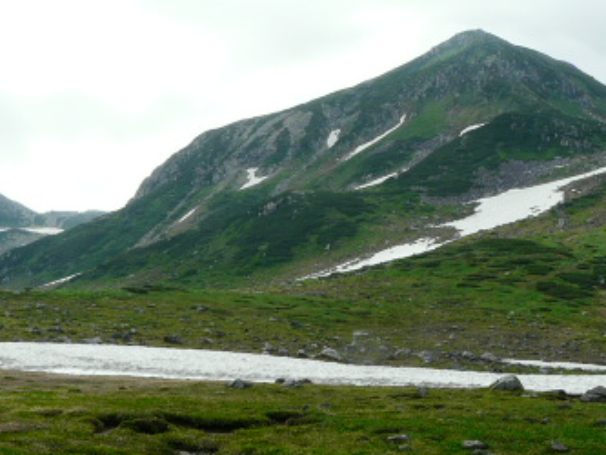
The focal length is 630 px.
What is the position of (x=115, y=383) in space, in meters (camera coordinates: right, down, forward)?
(-18.23, 15.31, 59.79)

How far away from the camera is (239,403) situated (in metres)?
45.8

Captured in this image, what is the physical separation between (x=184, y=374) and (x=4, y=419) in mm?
32685

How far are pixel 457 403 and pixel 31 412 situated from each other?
29630 millimetres

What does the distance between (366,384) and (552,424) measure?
25.1m

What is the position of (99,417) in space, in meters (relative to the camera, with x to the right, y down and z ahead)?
(-12.73, 11.99, 38.21)

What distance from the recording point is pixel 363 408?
44.6m

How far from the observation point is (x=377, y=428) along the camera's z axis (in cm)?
3709

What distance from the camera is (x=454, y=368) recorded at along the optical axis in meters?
73.1

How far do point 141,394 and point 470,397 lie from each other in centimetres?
2675

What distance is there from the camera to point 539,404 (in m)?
44.2

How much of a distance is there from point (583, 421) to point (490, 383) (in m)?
22.5

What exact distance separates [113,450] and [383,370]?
141ft

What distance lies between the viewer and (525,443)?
33.1 m

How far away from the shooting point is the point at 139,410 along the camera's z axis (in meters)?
40.6

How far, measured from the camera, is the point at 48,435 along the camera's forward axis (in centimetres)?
3193

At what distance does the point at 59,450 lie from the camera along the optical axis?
2889cm

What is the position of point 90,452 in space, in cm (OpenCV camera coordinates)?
(-1017, 1081, 2907)
